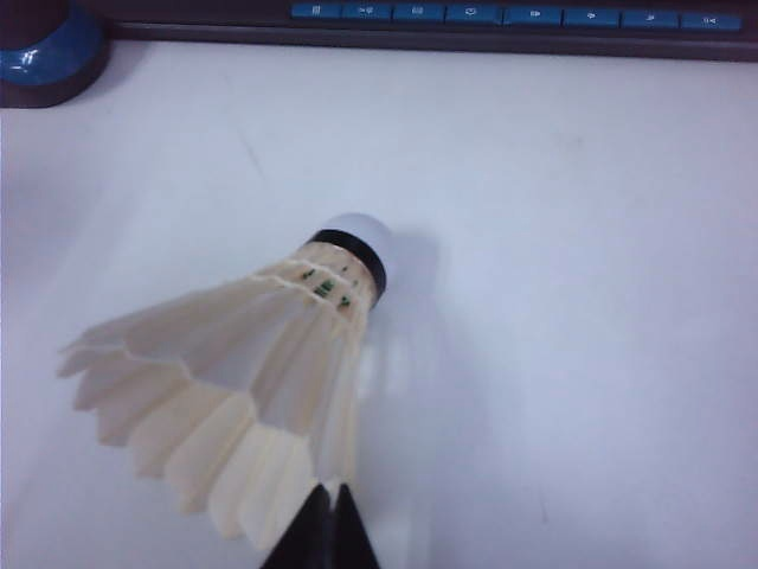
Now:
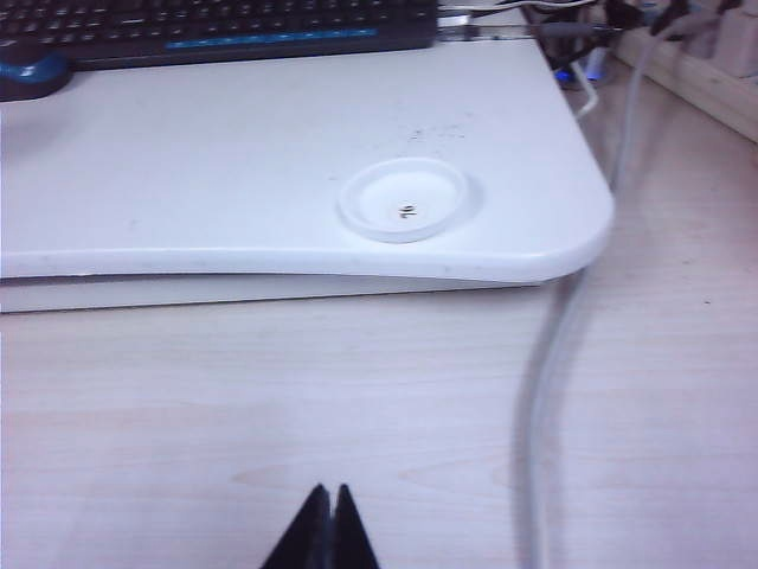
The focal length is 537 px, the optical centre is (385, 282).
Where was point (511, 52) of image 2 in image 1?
out of view
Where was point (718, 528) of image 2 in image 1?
out of view
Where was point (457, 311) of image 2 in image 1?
out of view
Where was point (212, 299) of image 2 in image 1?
out of view
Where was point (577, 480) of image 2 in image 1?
out of view
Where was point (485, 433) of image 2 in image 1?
out of view
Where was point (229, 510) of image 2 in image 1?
out of view
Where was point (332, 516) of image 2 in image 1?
on the gripper
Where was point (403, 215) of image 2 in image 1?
out of view
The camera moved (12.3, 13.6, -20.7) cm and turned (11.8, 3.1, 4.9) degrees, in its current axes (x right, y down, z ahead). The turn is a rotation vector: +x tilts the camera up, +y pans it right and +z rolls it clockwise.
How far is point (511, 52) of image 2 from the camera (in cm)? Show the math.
In image 1: out of view, so can't triangulate
Depth ≈ 42.5 cm
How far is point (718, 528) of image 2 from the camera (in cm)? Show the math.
In image 1: out of view, so can't triangulate
Depth ≈ 20.8 cm
